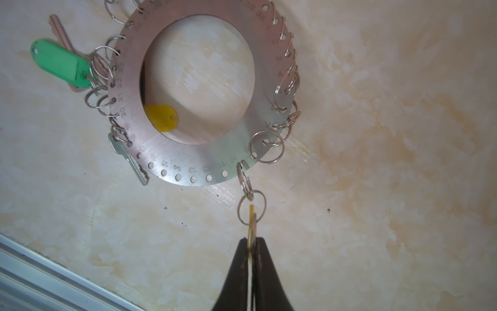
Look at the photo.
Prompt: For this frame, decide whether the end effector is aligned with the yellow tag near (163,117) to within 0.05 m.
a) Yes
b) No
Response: b

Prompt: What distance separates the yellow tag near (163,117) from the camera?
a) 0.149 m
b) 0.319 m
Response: a

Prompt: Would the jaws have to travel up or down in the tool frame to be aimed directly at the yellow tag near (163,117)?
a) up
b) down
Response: a

